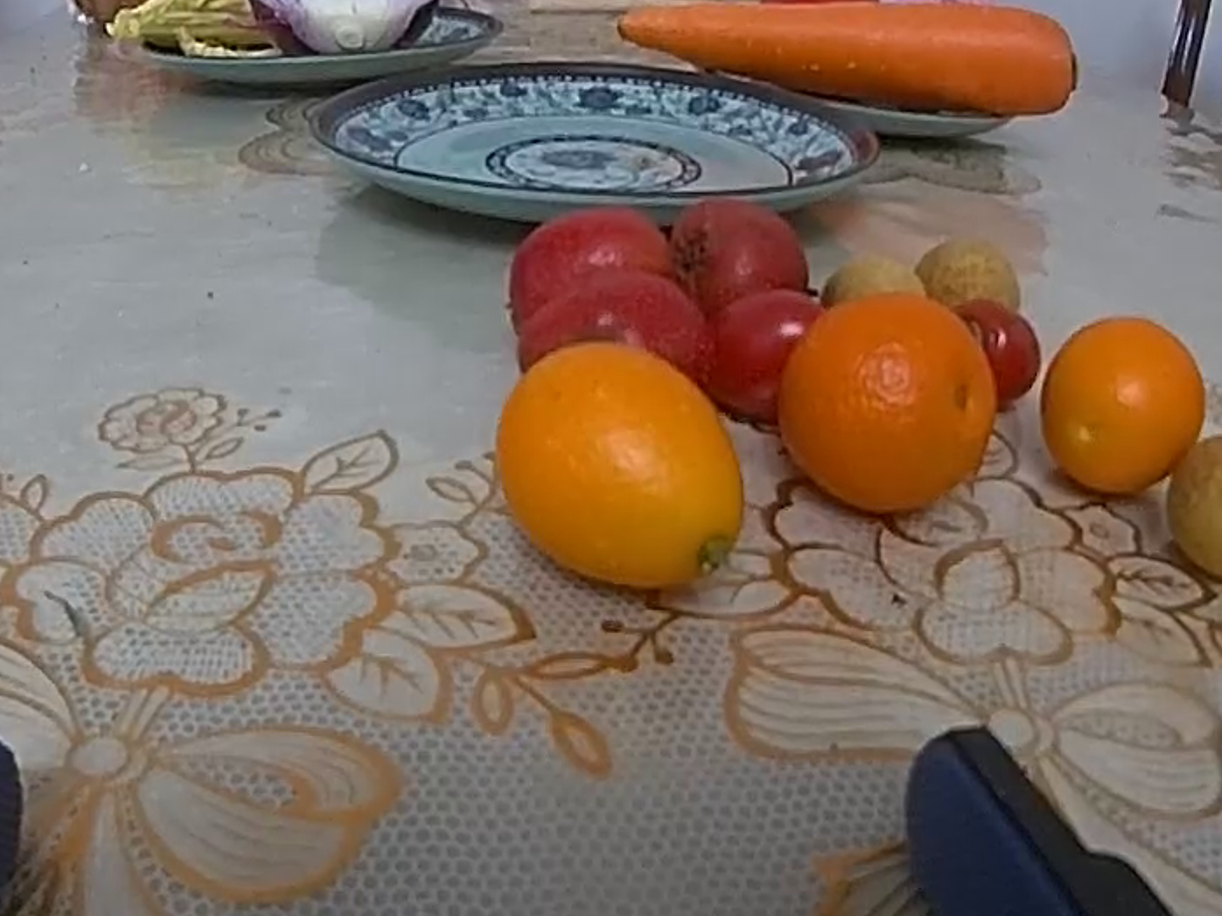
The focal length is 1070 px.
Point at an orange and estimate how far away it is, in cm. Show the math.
Position in the image: (612, 453)
Endpoints: (495, 464), (738, 464)
Size in pixels = 738 - 495 = 243 px
Actual size ~ 3.3 cm
Depth = focal length * actual size / size in pixels = 1070 * 3.3 / 243 = 14.5 cm
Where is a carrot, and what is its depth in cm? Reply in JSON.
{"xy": [874, 51], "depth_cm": 37.0}
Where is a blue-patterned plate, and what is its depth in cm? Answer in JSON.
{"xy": [486, 138], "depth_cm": 35.4}
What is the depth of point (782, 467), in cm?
18.2
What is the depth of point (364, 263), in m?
0.267
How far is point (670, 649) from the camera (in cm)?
14.2
